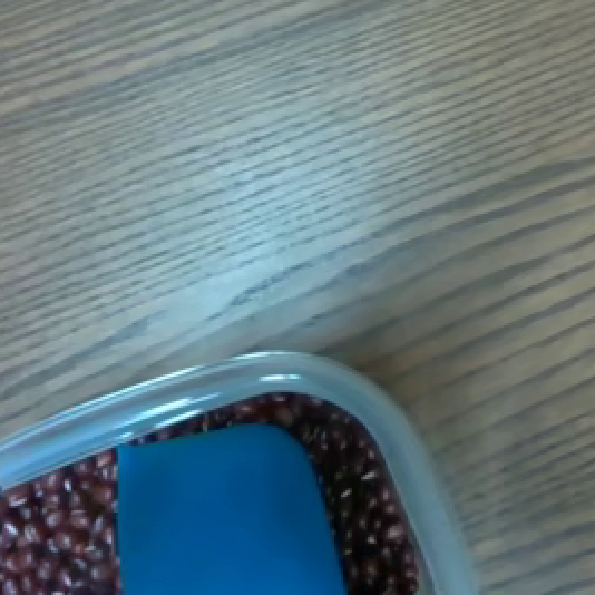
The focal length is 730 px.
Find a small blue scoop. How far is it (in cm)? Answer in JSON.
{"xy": [230, 558], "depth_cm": 16.3}
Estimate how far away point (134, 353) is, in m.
0.266
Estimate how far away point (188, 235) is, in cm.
26.9
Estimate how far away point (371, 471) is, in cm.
23.0
